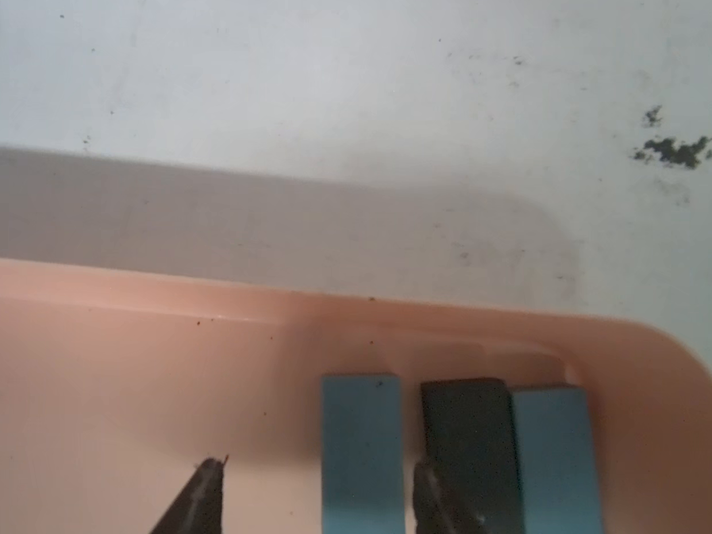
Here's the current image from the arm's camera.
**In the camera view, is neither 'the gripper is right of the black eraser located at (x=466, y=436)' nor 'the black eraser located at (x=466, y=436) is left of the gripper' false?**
no

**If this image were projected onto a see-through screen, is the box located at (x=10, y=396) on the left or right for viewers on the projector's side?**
left

